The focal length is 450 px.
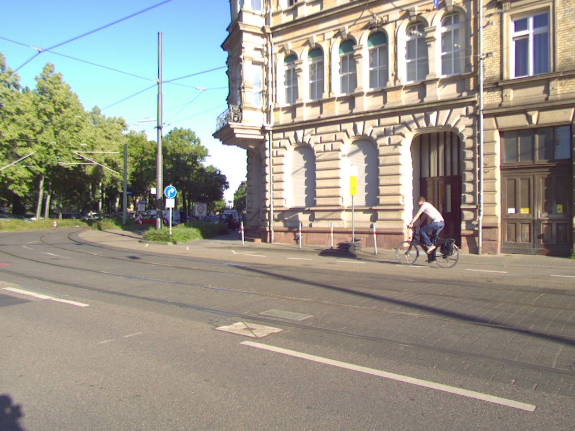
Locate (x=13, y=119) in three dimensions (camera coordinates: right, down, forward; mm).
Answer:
(-28831, -9875, 48420)

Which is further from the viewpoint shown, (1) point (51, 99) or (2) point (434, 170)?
(1) point (51, 99)

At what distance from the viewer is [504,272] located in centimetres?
954

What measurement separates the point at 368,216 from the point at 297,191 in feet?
11.9

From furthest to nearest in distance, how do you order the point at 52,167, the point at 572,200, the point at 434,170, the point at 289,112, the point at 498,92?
the point at 52,167 → the point at 289,112 → the point at 434,170 → the point at 498,92 → the point at 572,200

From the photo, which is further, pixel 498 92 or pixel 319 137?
pixel 319 137

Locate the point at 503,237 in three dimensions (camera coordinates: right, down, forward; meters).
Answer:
(6.92, 0.68, 14.19)

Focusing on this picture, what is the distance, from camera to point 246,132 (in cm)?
1974

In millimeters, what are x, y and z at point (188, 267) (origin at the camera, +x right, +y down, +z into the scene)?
(-2258, 1158, 10475)

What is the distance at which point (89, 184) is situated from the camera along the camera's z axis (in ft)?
240

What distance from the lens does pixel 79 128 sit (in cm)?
5266

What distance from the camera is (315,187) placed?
60.8 feet

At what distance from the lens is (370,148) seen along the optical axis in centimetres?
1704

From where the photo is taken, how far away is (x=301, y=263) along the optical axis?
11417 mm

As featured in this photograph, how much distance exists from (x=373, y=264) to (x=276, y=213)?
8884 millimetres

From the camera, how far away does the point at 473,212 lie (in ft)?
47.4

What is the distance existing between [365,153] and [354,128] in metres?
1.02

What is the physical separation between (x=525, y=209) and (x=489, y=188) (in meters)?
1.24

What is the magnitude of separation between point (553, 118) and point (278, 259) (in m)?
9.27

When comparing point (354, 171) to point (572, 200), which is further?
point (354, 171)

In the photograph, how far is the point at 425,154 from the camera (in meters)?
17.0

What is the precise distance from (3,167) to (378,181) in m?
39.8

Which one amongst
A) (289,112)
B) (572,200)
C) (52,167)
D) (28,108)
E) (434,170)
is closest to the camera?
(572,200)
